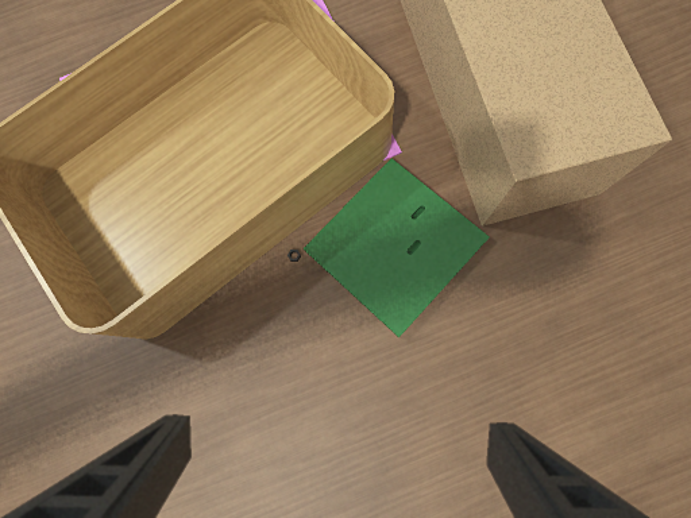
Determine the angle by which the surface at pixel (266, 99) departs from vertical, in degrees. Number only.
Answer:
90
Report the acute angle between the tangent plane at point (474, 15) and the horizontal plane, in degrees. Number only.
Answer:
0
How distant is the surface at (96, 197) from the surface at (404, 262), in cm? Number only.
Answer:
28
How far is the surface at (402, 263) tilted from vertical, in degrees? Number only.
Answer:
90
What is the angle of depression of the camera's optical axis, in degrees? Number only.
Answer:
76
